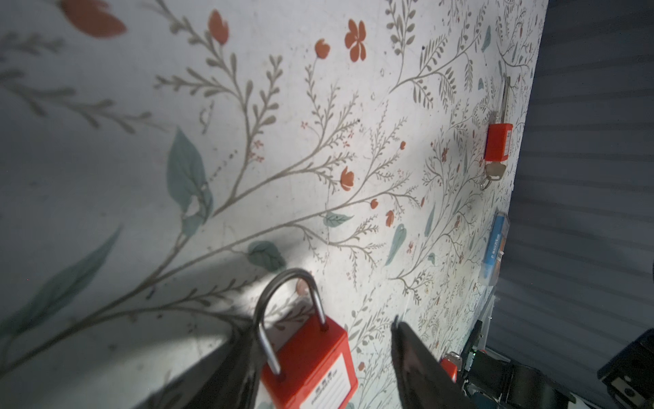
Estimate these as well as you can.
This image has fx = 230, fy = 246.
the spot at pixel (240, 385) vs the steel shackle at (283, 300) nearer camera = the spot at pixel (240, 385)
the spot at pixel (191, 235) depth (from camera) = 7.2cm
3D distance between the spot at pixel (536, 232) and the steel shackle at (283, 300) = 75.1cm
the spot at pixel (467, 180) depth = 27.7cm
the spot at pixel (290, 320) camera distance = 11.0cm
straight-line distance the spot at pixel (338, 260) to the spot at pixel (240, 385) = 6.9cm
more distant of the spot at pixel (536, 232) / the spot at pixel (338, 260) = the spot at pixel (536, 232)
